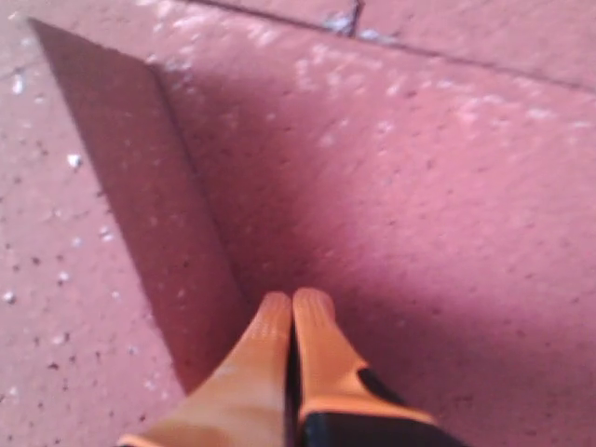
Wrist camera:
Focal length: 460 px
> what depth is the surface at [128, 414] at
Answer in a sentence.
Its depth is about 9.9cm.
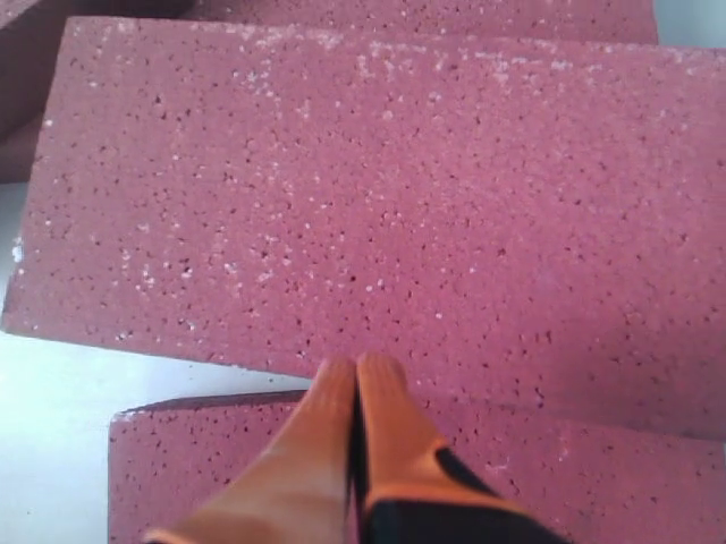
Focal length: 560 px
> what depth is the surface at [495, 371] at
Answer in a sentence.
Its depth is about 16.8cm.
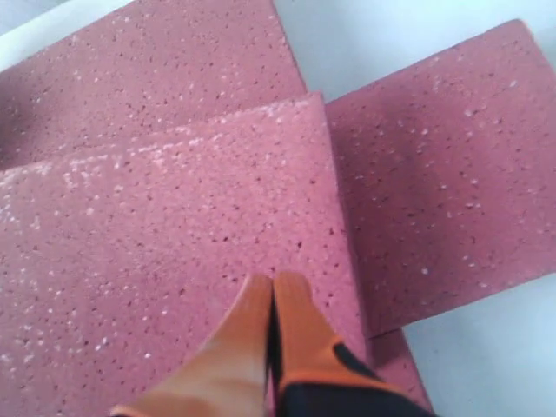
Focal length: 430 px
> what depth is the surface at [537, 360] at
Answer in a sentence.
Its depth is about 22.5cm.
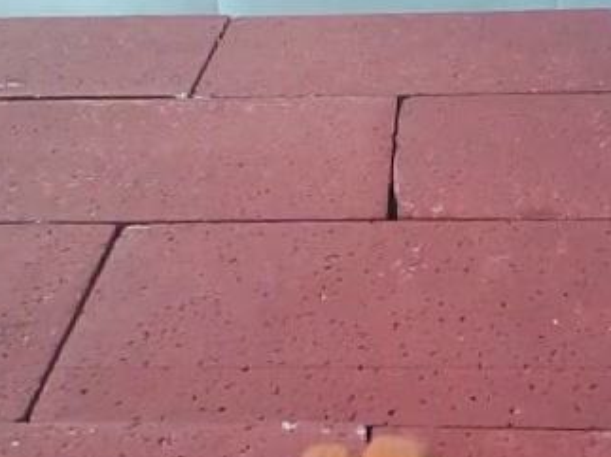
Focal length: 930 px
> what depth is the surface at [246, 152] at
Answer in a sentence.
Its depth is about 44.8cm.
